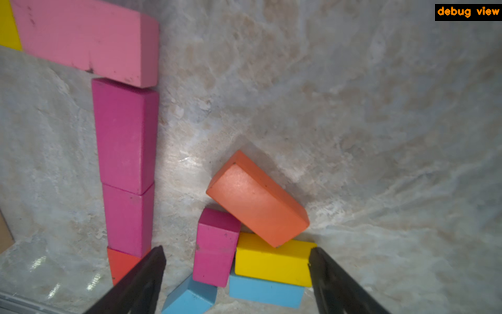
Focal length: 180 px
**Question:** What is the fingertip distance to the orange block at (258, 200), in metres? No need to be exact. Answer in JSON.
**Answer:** {"estimate_m": 0.03}

